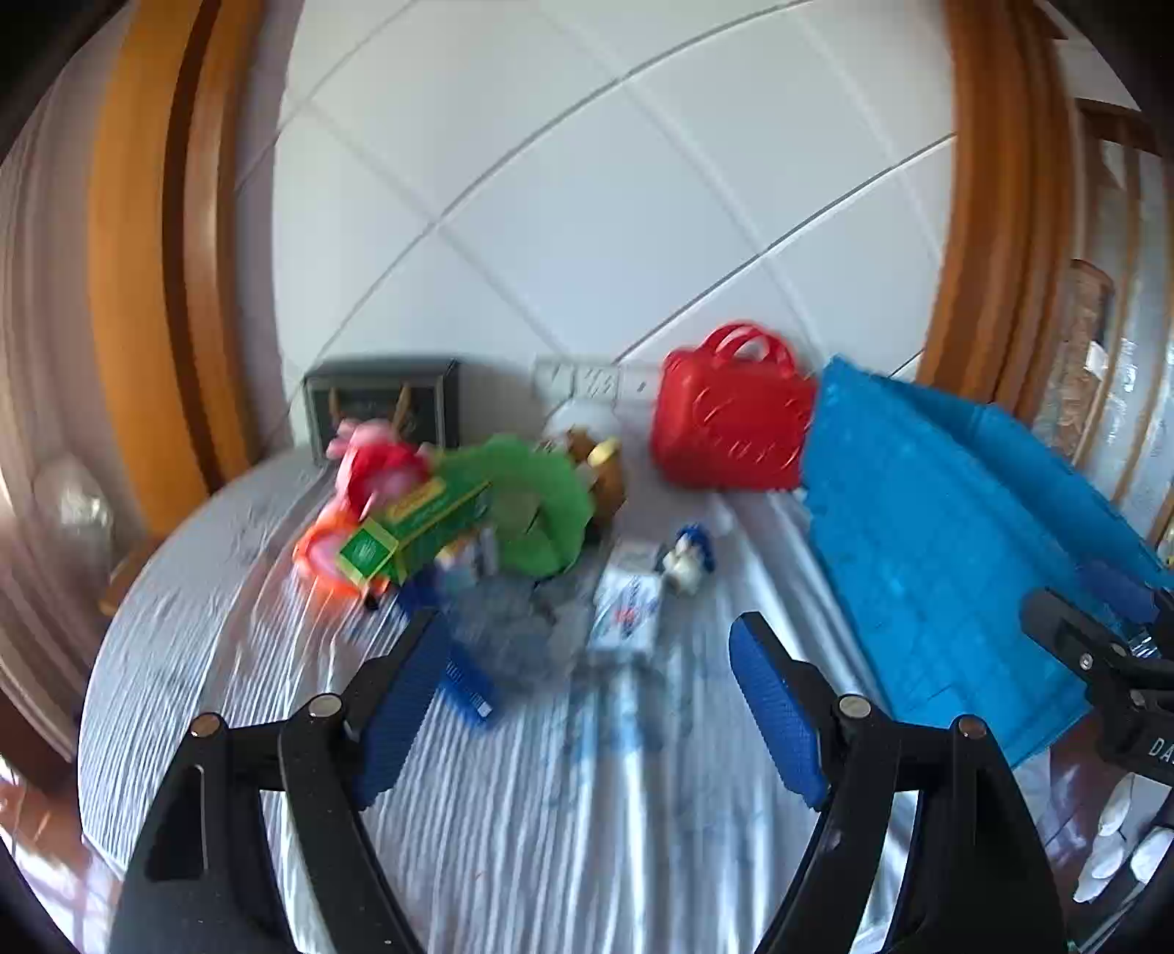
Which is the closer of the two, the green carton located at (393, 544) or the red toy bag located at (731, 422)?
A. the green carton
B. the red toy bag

A

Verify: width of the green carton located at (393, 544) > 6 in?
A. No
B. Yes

A

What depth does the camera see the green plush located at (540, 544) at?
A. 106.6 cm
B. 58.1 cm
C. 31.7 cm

B

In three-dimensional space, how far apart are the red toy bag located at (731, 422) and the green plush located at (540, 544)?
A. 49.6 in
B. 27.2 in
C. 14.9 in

C

